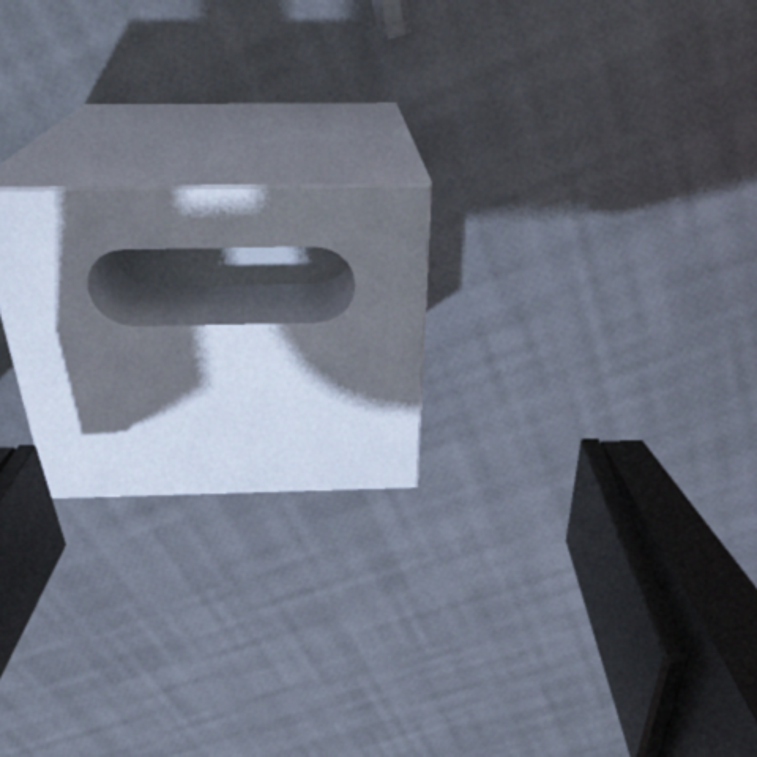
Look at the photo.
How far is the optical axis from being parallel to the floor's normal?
30°.
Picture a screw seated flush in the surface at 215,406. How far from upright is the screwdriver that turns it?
0°.
